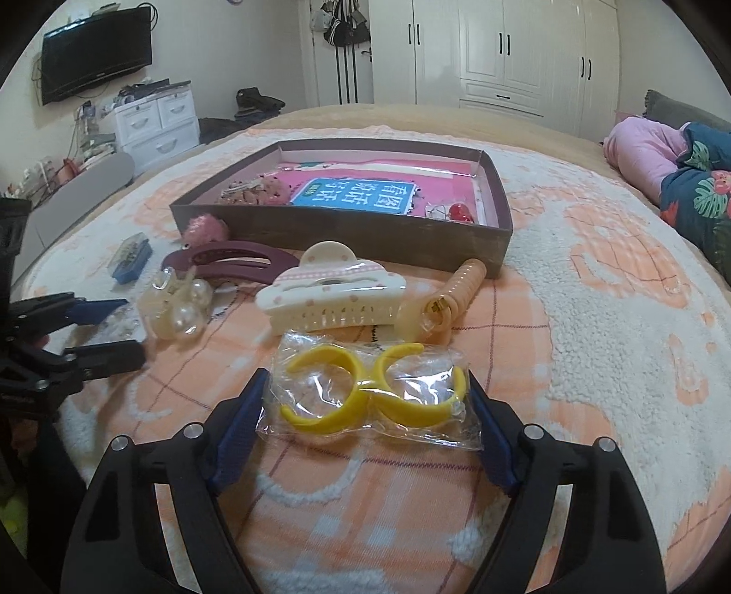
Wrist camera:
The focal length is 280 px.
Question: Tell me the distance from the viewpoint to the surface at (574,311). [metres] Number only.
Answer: 0.145

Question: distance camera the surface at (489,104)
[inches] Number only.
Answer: 75.5

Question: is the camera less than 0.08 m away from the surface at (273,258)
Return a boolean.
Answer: False

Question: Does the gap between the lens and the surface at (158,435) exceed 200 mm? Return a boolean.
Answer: False

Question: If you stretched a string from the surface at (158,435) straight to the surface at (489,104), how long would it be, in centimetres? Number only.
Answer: 282.0

